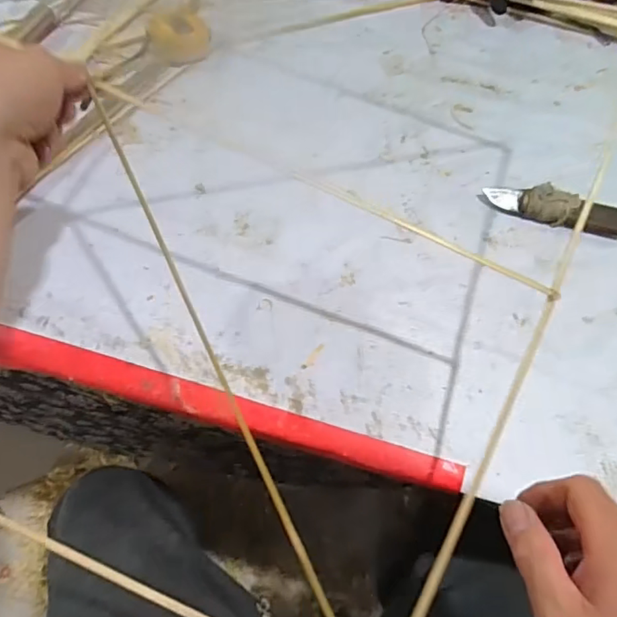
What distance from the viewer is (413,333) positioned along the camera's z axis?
19.11 inches

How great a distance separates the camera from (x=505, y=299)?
0.502 m

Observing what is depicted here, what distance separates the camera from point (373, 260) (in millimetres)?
523

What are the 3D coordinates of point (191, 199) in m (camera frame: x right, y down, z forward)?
(-0.123, -0.116, 0.552)

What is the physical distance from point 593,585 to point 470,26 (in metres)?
0.716

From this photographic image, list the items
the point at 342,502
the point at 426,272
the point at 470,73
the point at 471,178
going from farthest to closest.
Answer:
the point at 342,502 → the point at 470,73 → the point at 471,178 → the point at 426,272

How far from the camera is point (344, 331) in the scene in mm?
483

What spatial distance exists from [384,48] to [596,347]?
1.501 ft

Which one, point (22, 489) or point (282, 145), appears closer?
point (282, 145)

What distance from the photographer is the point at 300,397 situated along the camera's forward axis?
17.68 inches

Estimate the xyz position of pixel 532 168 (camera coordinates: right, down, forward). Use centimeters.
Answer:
(25.8, -16.1, 59.3)

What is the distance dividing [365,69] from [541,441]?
48.6cm

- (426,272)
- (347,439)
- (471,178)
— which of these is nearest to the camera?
(347,439)

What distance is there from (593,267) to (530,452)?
21.3 centimetres

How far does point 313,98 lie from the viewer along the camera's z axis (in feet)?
2.067

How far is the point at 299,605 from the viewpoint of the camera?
3.394ft

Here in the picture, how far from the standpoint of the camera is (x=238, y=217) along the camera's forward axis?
544 millimetres

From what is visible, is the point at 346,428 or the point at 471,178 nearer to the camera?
the point at 346,428

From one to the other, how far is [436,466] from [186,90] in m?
0.503

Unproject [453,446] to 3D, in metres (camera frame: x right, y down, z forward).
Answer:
(0.119, 0.113, 0.434)

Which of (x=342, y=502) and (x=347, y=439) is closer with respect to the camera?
(x=347, y=439)

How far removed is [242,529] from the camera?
1083mm

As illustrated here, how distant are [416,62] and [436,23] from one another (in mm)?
104
